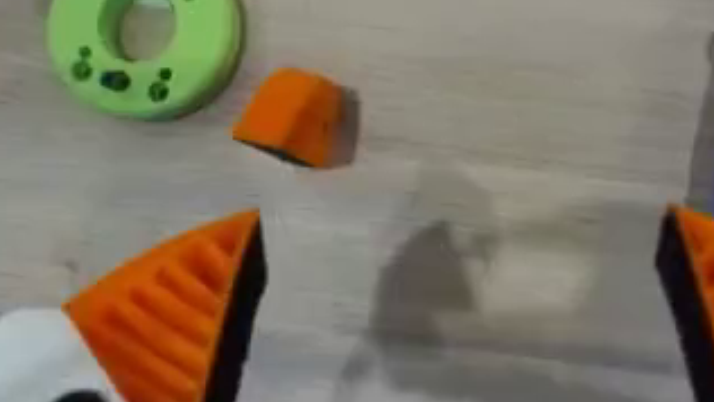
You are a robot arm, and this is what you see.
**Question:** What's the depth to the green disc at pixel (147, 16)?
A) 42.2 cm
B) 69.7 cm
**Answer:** A) 42.2 cm

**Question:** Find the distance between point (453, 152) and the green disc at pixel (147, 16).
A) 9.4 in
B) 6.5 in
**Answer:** B) 6.5 in

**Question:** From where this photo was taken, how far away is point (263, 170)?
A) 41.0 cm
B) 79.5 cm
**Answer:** A) 41.0 cm

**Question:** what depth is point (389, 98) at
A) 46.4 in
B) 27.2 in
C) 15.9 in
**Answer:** C) 15.9 in

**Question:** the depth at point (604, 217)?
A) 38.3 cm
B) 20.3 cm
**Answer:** A) 38.3 cm

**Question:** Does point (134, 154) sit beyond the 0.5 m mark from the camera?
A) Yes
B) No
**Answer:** B) No

